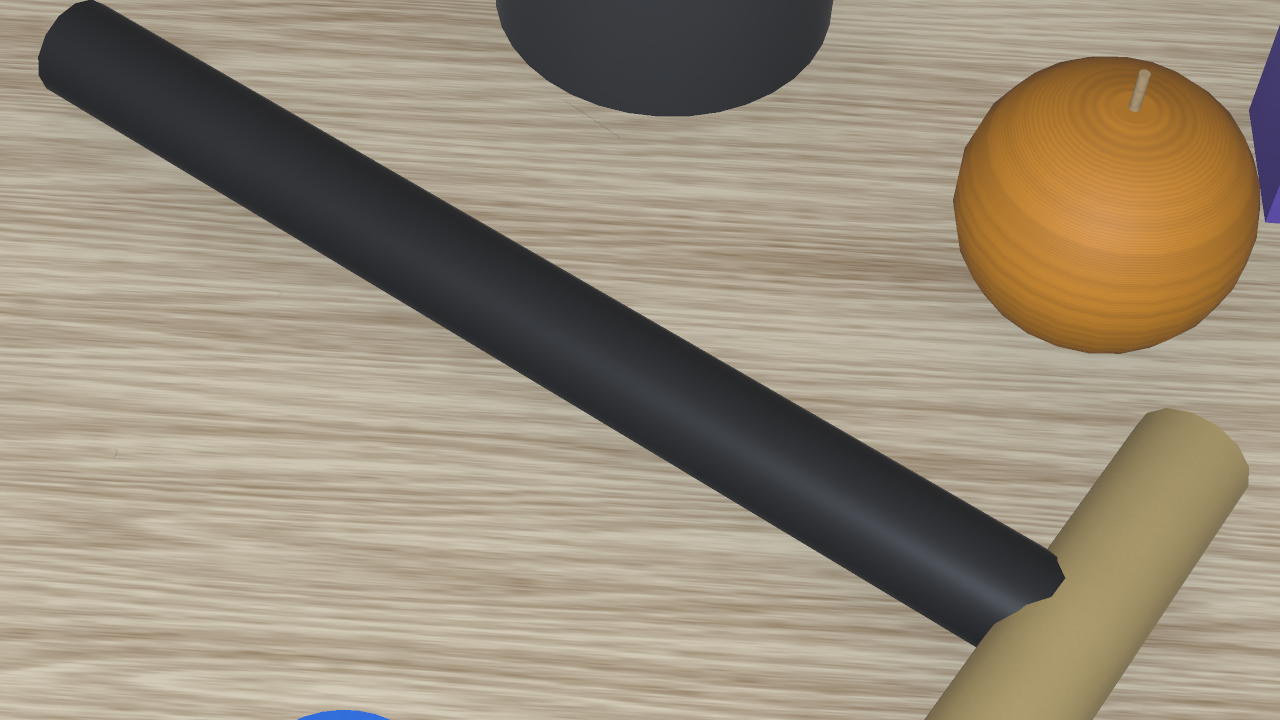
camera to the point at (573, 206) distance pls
approximately 53.8 centimetres
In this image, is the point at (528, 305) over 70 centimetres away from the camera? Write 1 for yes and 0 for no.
0
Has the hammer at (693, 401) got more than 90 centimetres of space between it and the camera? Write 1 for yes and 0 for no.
0
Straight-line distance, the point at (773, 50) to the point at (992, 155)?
approximately 8.4 centimetres
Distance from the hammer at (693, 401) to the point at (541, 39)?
approximately 12.6 centimetres
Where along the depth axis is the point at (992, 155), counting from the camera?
approximately 48.7 centimetres
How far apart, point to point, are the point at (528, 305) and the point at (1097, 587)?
approximately 13.5 centimetres
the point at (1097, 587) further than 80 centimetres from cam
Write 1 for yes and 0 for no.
0
